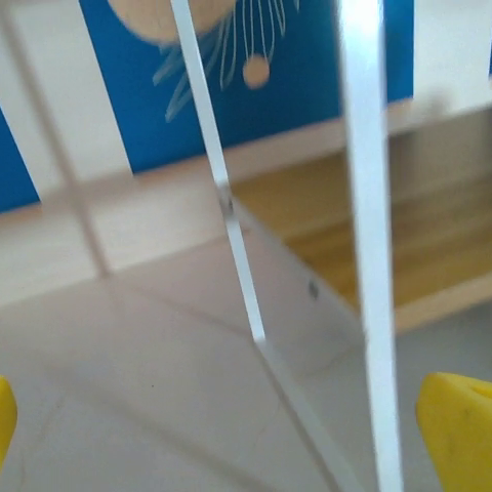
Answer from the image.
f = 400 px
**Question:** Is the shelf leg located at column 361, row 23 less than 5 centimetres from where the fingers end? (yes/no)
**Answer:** no

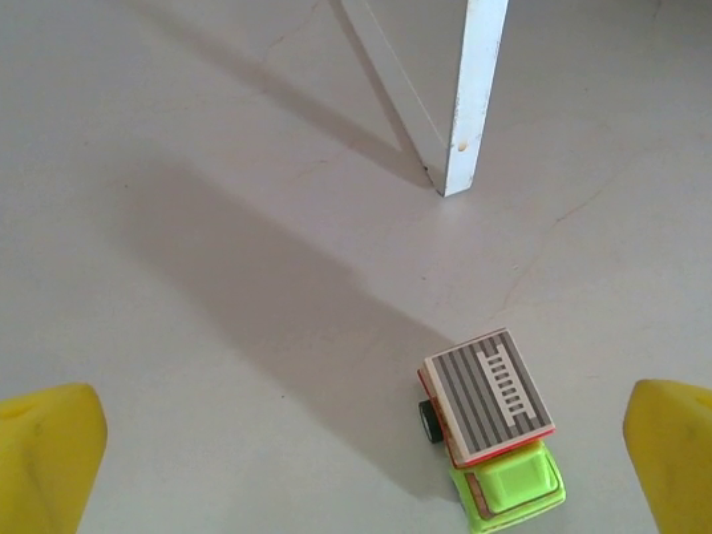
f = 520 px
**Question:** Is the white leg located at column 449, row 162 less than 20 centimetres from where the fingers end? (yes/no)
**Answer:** yes

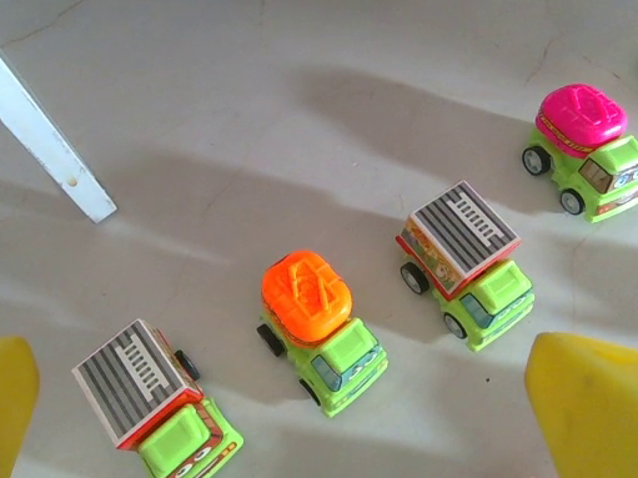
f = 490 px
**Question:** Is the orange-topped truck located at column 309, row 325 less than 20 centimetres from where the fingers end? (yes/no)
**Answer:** yes

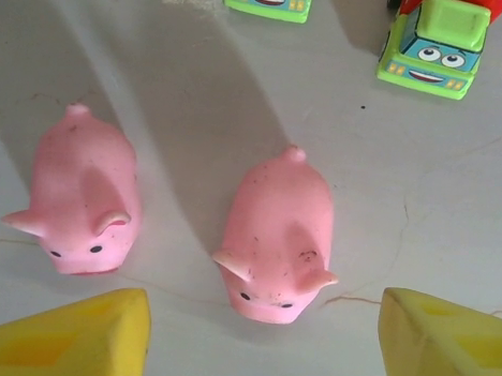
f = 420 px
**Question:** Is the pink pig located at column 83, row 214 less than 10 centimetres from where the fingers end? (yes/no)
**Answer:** yes

